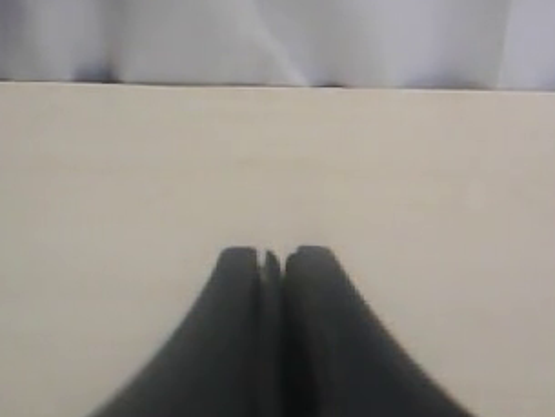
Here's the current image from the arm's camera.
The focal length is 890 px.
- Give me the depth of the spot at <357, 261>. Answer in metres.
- It's 0.505 metres away.
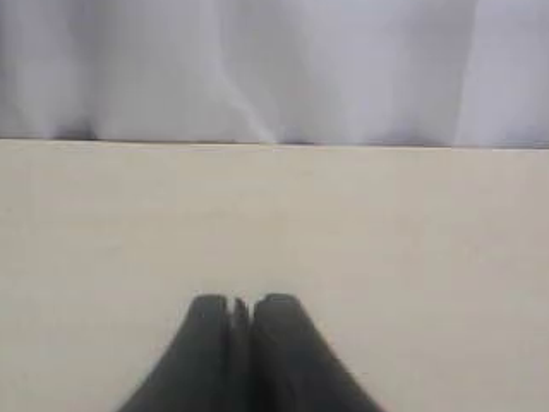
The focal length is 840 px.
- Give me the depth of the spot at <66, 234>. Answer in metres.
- It's 0.559 metres away.
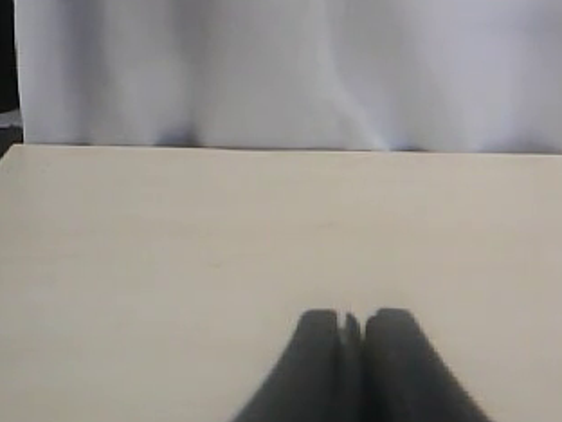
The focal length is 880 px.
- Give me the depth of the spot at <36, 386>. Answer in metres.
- It's 0.453 metres away.
